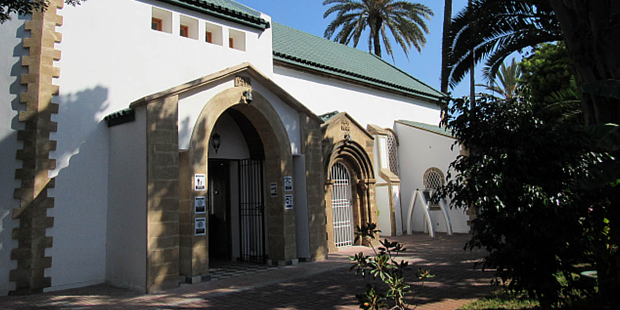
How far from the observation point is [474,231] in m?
5.85

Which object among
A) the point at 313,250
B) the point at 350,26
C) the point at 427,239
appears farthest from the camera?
the point at 350,26

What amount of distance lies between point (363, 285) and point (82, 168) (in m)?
6.75

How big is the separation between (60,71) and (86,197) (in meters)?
2.90

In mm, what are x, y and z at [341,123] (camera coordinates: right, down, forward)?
(1109, -1109, 14336)

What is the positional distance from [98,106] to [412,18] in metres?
21.0

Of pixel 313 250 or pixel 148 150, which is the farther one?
pixel 313 250

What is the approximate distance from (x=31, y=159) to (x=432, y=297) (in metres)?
8.50

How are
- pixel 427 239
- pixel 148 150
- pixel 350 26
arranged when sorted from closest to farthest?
pixel 148 150 → pixel 427 239 → pixel 350 26

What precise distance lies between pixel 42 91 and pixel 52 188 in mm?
2106

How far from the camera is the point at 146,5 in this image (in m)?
10.7

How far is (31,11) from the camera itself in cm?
890

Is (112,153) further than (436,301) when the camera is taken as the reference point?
Yes

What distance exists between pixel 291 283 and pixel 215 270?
2.71 meters

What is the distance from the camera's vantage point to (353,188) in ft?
49.5

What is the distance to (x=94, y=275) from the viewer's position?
9.21 meters

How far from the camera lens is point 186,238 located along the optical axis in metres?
9.11

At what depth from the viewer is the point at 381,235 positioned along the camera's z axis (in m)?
17.4

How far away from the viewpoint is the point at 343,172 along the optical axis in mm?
15016

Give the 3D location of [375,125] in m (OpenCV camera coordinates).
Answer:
(2.92, -1.33, 18.34)

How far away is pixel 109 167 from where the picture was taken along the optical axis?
9.68m

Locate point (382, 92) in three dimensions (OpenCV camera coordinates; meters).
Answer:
(3.40, -2.92, 19.27)

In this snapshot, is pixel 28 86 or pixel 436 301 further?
pixel 28 86
